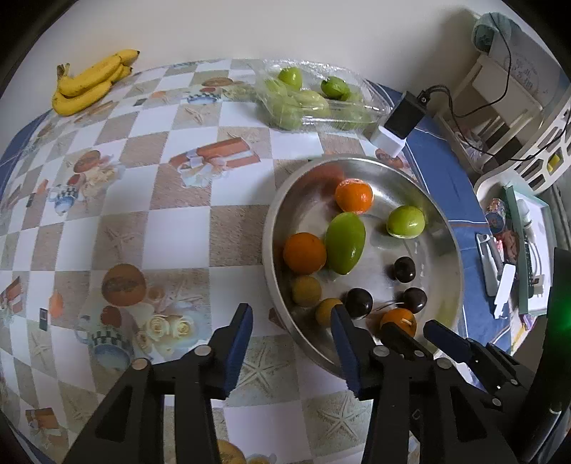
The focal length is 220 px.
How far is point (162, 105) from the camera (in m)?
0.234
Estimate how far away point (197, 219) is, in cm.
19.2
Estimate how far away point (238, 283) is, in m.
0.181
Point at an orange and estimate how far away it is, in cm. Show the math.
Pixel: (304, 250)
Opposite edges: (283, 253), (326, 253)
Span in the image = 326 - 283 = 43 px
Physical span ≈ 3.4 cm
Distance from the camera = focal length * physical span / span in the image = 220 * 3.4 / 43 = 17.4 cm
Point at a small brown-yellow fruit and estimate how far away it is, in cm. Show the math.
Pixel: (306, 289)
Opposite edges: (306, 275), (306, 307)
Span in the image = 307 - 275 = 32 px
Physical span ≈ 2.5 cm
Distance from the camera = focal length * physical span / span in the image = 220 * 2.5 / 32 = 17.2 cm
